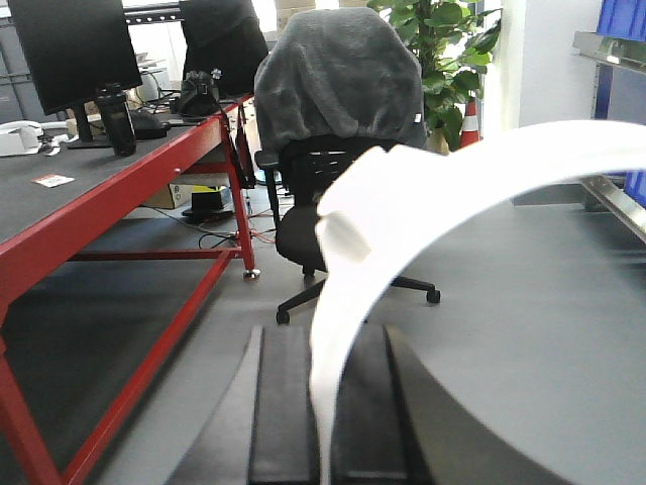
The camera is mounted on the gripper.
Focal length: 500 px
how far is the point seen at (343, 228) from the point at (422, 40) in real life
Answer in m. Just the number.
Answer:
2.70
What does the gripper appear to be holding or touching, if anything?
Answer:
It appears to be holding a smooth, curved white object that sweeps up and to the right.
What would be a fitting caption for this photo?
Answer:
A curved white object looms in front of an office chair and a red-framed desk in a workspace.
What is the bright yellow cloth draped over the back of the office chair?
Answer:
The cloth draped over the chair is grey, not yellow, and it looks like a blanket or garment.
